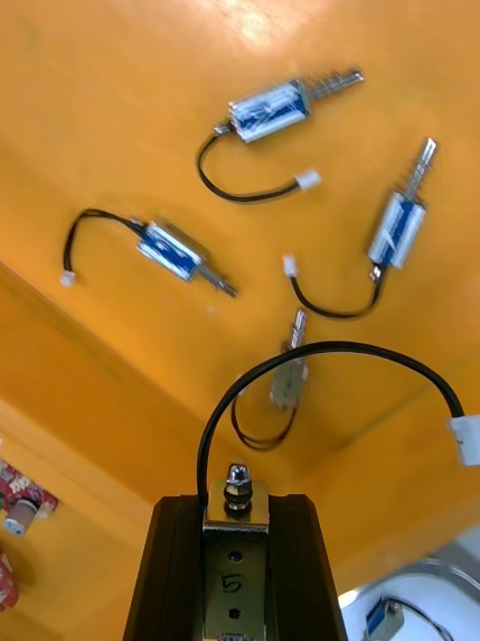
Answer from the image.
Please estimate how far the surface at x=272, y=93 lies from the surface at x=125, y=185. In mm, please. 79 mm.
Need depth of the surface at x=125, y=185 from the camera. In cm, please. 20.2 cm.
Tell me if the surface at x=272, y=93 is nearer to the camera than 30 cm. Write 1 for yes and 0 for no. 1
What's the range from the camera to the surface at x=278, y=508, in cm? 9.9 cm.
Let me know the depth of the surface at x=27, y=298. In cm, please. 22.8 cm.
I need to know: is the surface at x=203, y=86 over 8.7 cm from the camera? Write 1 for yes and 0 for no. 1
